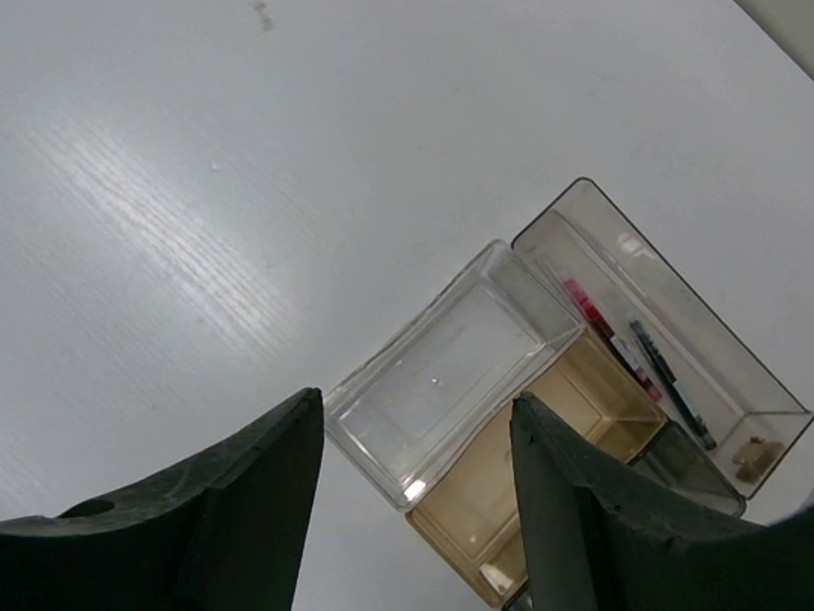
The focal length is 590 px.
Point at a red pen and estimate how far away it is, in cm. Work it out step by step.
Pixel: (578, 293)
Endpoints: (563, 276), (658, 400)
Span in the image = √((658 − 563)² + (400 − 276)²) = 156 px
Real span ≈ 11.5 cm
Distance from the camera = focal length × real span ÷ span in the image = 590 × 11.5 ÷ 156 = 43.5 cm
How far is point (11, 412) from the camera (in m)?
0.368
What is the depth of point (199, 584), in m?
0.075
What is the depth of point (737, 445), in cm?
43.0
